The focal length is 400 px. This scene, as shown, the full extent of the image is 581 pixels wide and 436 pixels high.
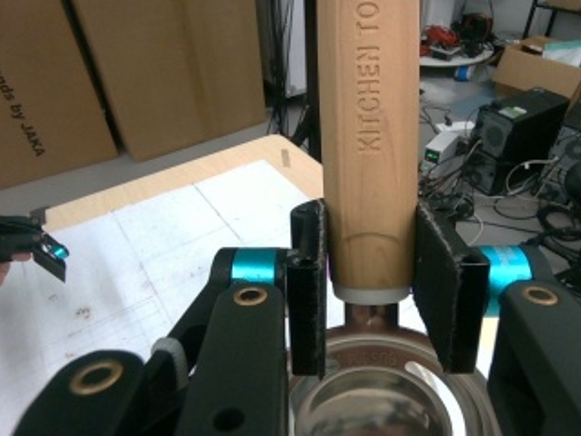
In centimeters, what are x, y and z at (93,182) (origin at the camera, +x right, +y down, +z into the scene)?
(-85.5, -15.6, 181.1)

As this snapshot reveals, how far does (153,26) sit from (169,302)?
1540 mm

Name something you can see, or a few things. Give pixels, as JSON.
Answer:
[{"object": "handle", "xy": [371, 137]}]

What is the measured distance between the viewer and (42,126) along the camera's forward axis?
173.7 cm

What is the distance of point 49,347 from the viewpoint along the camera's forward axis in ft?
1.47

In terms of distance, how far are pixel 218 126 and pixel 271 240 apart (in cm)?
162.0

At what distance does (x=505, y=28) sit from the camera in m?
2.93

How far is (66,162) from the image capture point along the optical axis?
1.86m

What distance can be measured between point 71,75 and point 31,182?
50.5cm

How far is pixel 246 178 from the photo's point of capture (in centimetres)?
67.2

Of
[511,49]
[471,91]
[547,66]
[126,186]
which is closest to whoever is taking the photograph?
[126,186]

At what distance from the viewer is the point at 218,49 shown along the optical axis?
1.86 metres

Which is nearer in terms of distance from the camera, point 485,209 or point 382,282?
point 382,282

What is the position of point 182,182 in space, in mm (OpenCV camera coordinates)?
(-183, -61, 700)

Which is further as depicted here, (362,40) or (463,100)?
(463,100)

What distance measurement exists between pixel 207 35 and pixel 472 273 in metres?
1.97

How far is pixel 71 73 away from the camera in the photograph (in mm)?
1695

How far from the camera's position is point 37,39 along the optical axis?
5.192 feet
